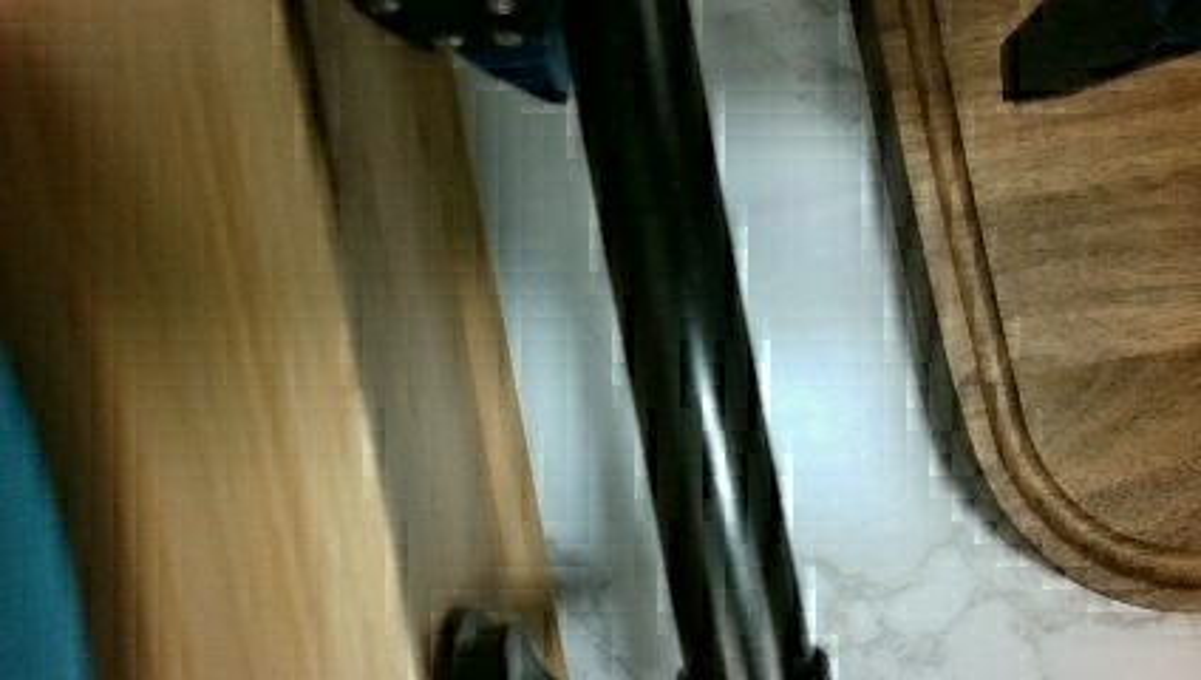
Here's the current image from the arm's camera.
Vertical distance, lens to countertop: 226 millimetres
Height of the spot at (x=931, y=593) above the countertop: 0 millimetres
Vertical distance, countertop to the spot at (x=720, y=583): 88 millimetres
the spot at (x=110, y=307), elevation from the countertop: 130 millimetres
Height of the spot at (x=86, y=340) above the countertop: 131 millimetres
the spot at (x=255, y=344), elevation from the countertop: 130 millimetres
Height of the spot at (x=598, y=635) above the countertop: 0 millimetres
